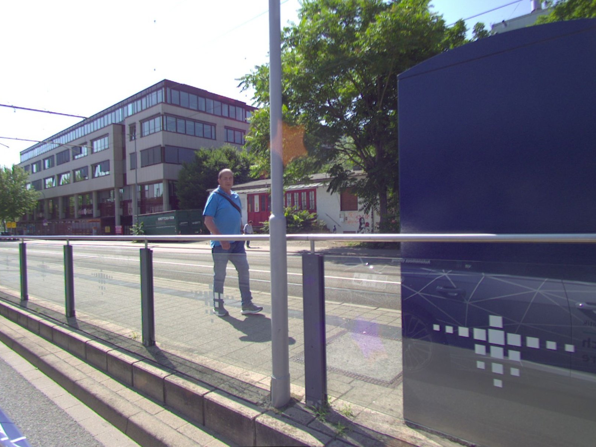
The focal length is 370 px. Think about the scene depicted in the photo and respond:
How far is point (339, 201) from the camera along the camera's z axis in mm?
25835

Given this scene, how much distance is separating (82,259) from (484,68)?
57.0ft

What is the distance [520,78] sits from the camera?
66.3 inches

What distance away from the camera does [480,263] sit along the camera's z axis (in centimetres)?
1158

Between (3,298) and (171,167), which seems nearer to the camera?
(3,298)

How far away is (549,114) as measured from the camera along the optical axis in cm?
163

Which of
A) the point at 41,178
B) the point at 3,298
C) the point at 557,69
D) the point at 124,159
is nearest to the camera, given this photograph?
the point at 557,69

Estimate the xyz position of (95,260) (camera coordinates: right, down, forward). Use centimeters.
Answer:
(-854, 151, 1531)

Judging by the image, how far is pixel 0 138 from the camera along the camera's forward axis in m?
17.6

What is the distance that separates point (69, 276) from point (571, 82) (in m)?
9.94

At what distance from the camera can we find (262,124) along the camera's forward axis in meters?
2.16

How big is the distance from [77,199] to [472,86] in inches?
2688

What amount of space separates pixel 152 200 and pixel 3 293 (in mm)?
40291

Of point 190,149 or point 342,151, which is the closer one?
point 342,151

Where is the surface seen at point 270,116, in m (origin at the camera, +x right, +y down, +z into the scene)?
(-0.16, -0.62, 2.20)

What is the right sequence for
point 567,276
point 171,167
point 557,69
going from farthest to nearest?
point 171,167
point 567,276
point 557,69

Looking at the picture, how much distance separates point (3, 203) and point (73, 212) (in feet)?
33.6

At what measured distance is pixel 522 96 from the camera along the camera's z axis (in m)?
1.69

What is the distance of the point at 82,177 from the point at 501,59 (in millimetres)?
64349

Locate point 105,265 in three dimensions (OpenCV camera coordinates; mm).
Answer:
(-6741, 1448, 12783)

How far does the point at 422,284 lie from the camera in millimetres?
7015

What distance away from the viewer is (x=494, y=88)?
5.73 feet

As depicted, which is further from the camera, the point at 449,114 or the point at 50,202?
the point at 50,202
